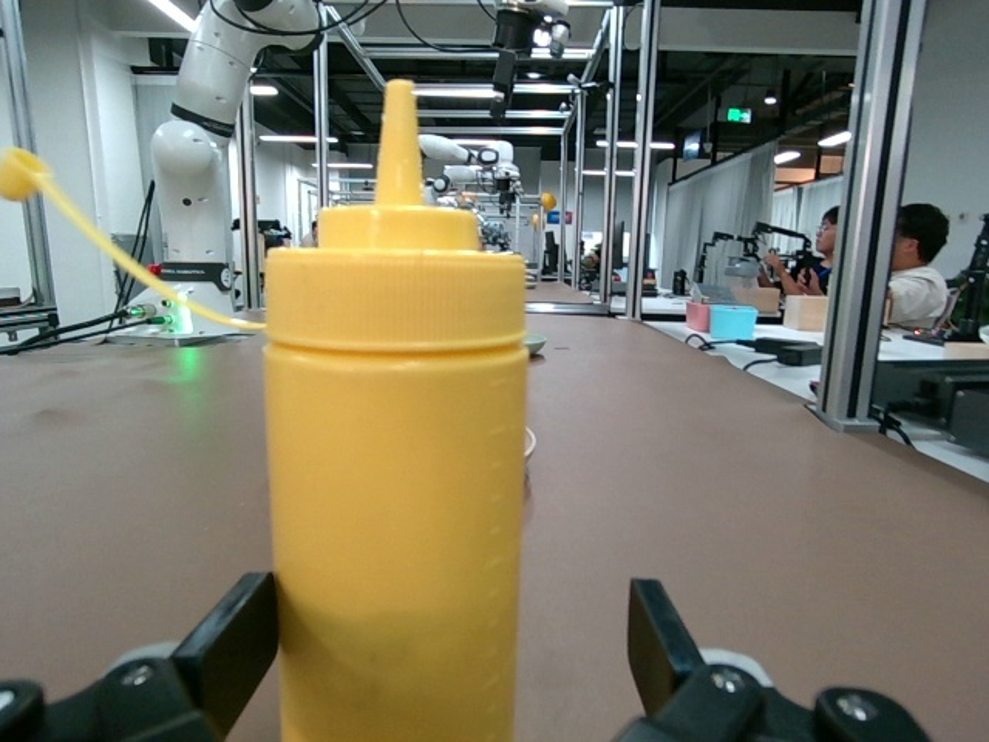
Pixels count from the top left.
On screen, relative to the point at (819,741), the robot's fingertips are higher.
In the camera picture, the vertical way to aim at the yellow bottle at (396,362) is up.
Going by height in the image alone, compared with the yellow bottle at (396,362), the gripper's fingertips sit lower.
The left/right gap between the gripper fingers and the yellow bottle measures 0.4 inches to the left.
